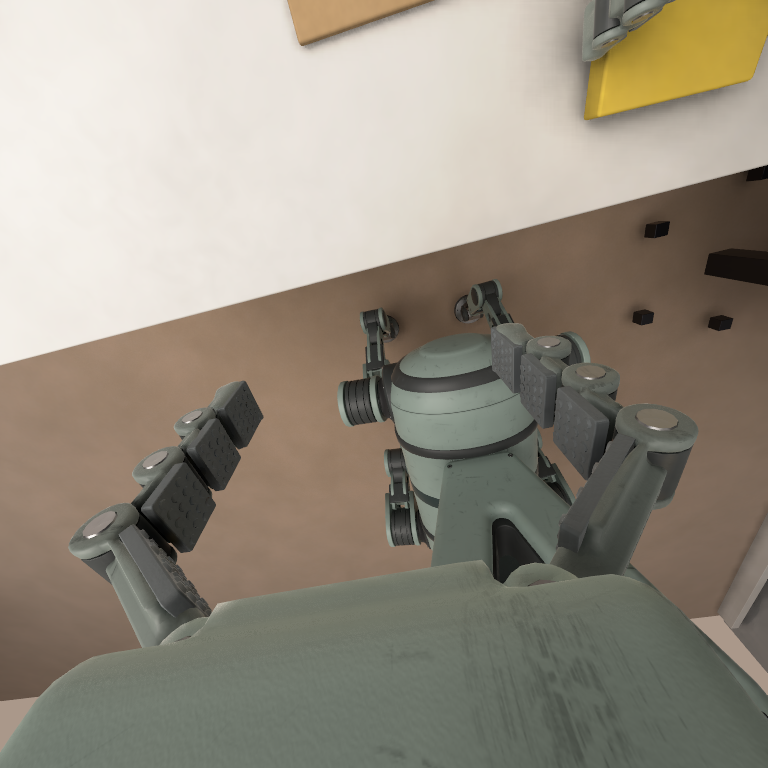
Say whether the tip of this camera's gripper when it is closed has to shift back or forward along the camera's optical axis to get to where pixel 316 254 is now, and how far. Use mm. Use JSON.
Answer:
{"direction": "forward", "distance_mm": 98}

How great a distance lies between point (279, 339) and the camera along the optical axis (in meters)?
1.061

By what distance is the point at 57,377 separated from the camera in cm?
112.6

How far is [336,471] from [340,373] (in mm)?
480

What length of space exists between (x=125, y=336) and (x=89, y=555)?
1.282m

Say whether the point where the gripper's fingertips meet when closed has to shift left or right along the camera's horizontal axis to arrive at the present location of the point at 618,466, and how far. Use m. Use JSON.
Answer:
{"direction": "right", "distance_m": 0.057}

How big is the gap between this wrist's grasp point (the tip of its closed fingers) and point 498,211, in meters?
0.178

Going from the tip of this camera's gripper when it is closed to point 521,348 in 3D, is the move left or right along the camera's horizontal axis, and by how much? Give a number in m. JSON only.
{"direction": "right", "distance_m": 0.060}

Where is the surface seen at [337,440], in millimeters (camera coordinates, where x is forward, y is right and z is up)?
(1270, -191, -232)

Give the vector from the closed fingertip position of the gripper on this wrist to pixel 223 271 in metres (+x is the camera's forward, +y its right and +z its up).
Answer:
(0.104, -0.125, 0.087)

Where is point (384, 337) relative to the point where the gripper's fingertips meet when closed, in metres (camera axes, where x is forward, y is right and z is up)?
(0.824, 0.008, 0.142)

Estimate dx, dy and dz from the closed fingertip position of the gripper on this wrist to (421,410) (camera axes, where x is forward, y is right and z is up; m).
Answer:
(0.341, 0.066, -0.047)

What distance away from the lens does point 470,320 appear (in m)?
1.009

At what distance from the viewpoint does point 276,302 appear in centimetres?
100.1

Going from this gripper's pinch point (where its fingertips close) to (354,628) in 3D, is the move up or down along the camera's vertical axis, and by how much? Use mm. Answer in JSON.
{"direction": "down", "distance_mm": 35}

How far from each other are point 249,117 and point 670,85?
0.263 metres

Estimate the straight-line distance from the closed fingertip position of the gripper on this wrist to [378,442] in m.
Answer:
1.153

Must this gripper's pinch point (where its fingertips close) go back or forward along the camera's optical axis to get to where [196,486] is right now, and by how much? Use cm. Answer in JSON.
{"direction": "back", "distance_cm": 4.7}

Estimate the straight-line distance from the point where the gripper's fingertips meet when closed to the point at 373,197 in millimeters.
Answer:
155

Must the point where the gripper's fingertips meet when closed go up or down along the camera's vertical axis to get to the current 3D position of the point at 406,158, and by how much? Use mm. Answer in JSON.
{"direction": "up", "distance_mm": 154}
